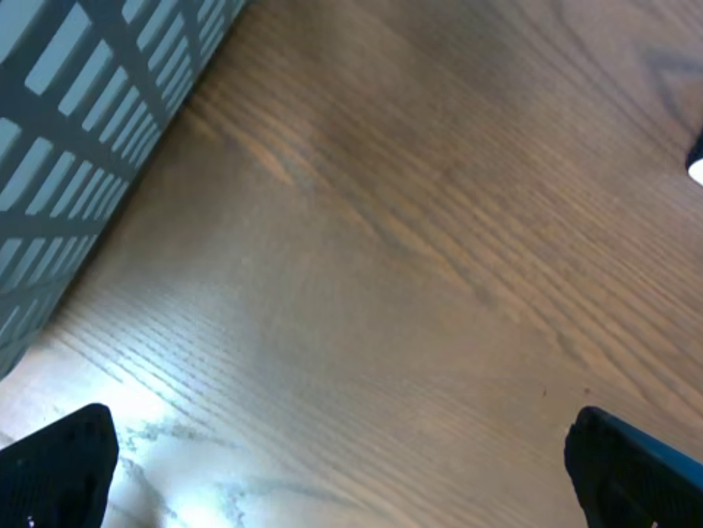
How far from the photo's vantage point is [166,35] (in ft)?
0.647

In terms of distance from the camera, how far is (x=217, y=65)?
0.337m

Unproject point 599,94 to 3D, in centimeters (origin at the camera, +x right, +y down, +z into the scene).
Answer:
(20.4, -13.9, 39.4)

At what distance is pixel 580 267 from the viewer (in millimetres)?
393

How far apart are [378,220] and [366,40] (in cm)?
13.6

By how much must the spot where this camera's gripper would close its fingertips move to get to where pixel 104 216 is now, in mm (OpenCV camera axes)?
(-145, -63, 186)

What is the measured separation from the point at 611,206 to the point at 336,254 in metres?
0.234

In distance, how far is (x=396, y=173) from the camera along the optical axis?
36.3 centimetres

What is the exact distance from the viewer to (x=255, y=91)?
13.49 inches

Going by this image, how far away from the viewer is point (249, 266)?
13.52 inches

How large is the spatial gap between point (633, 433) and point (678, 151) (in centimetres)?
42.0

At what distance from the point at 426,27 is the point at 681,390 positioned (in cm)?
37.1

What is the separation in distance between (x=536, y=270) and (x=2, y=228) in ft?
1.155

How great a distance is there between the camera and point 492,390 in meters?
0.379

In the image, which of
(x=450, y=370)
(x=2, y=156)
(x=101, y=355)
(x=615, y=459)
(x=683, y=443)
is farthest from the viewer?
(x=683, y=443)

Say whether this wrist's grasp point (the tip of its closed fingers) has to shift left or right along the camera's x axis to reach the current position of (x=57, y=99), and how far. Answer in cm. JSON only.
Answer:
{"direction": "left", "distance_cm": 8.7}

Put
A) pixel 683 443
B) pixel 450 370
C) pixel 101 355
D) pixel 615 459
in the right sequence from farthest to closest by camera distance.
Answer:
pixel 683 443, pixel 450 370, pixel 101 355, pixel 615 459

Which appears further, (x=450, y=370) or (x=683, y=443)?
(x=683, y=443)

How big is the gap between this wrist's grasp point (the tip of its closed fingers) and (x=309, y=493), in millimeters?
294

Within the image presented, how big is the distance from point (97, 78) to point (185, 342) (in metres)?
0.214

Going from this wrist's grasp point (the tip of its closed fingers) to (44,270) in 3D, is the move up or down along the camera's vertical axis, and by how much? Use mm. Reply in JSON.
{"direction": "up", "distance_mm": 31}

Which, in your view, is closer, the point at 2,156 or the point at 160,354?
the point at 2,156

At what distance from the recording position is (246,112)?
0.342 metres

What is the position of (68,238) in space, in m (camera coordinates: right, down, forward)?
(-0.145, -0.013, 0.238)

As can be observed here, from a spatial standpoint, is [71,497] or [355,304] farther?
[355,304]

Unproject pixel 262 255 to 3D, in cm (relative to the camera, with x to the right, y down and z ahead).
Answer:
(-6.5, -0.6, 34.5)

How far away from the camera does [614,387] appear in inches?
15.74
